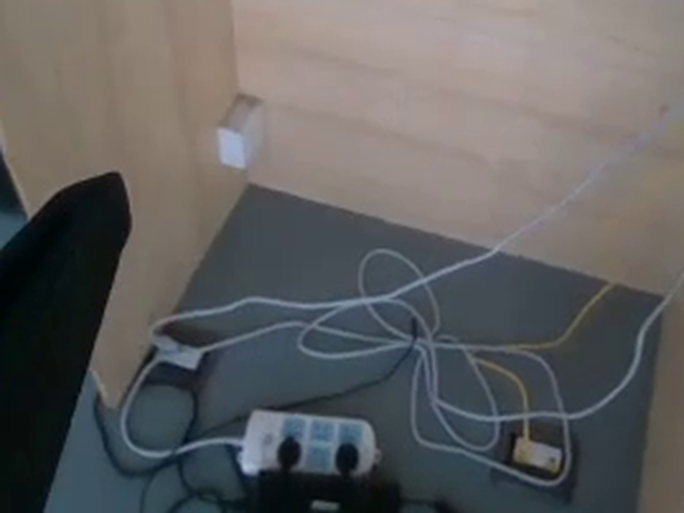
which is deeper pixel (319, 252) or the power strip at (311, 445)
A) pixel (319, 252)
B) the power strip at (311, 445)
A
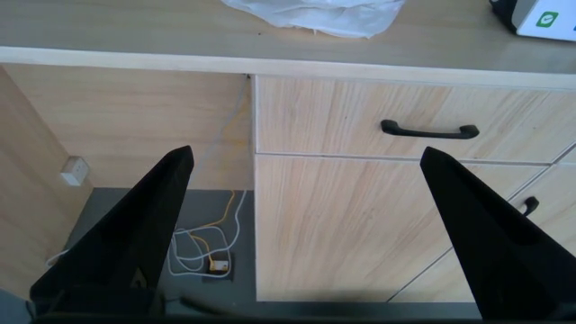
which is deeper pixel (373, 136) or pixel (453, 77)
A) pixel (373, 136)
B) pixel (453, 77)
A
